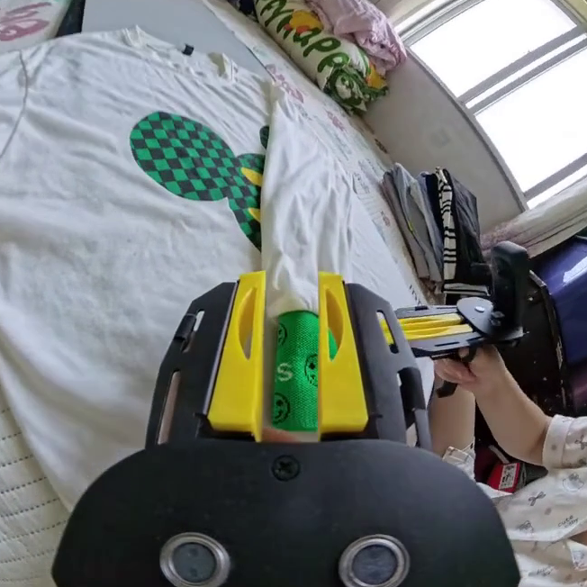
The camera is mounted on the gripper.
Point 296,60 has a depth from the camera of 1044 mm.
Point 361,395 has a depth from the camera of 70 mm.
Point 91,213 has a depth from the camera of 158 mm.
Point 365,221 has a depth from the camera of 540 mm.
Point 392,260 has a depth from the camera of 565 mm.
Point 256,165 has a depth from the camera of 333 mm.
